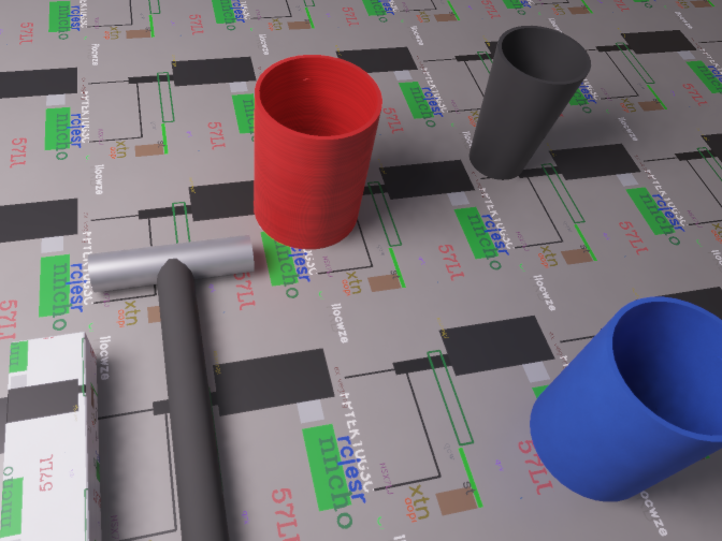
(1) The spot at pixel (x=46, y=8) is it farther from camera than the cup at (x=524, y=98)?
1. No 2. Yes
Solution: 2.
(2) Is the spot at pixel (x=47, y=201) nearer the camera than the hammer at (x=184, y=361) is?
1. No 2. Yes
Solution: 1.
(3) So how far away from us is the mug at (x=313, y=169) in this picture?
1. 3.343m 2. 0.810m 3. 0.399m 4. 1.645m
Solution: 3.
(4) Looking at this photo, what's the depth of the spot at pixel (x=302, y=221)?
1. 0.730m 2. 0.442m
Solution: 2.
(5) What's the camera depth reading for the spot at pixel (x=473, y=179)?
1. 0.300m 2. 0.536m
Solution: 2.
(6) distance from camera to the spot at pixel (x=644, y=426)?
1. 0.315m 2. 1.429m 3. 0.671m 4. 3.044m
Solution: 1.
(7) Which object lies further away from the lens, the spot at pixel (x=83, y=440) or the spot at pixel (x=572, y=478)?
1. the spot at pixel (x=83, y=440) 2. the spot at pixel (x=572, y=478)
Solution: 2.
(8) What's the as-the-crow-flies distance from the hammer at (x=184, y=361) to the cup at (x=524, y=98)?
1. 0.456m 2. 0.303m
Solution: 2.
